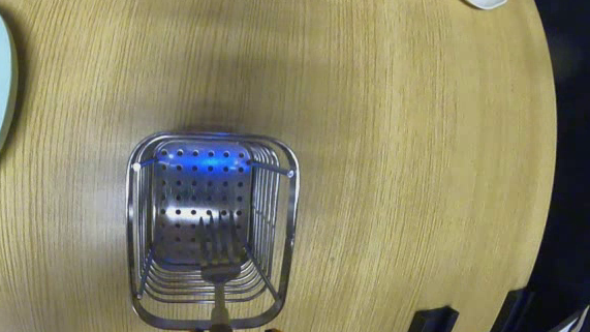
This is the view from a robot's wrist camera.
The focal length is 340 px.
Input: Depth of the point at (147, 13) from the viewer?
Output: 223 millimetres.
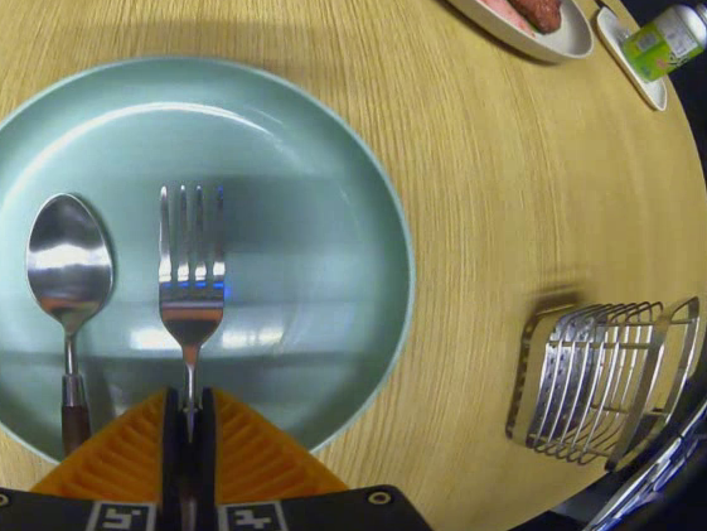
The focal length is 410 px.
Input: Depth of the spoon at (69, 275) from the viewer?
Output: 145 millimetres.
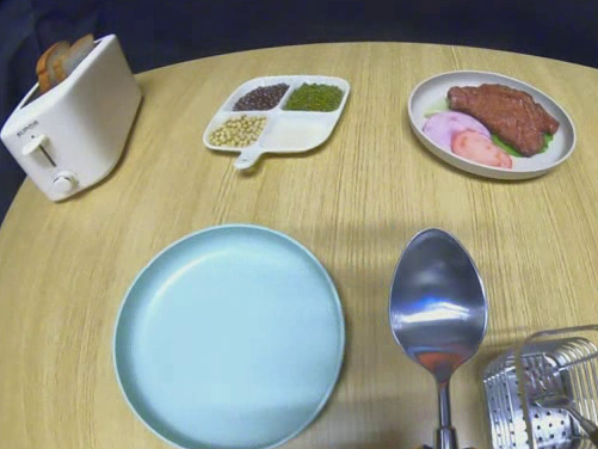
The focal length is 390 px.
Input: Depth of the point at (189, 314) from the viewer?
Output: 335 millimetres.
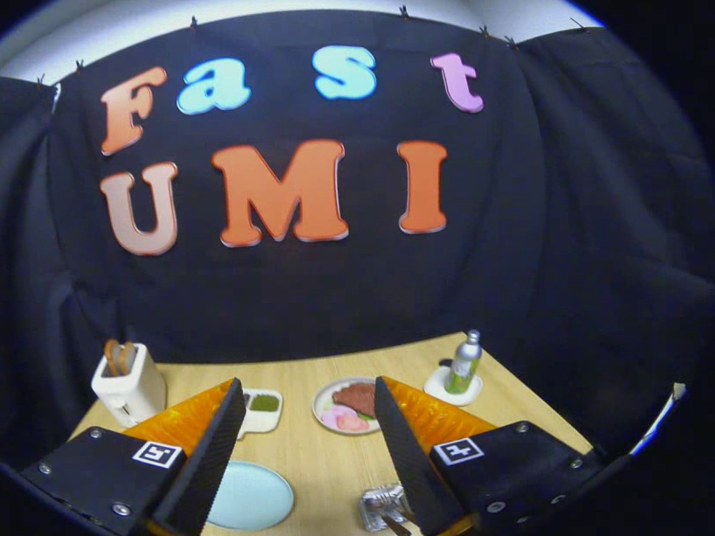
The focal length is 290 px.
Input: Depth of the point at (352, 168) from the viewer?
Output: 735 millimetres.
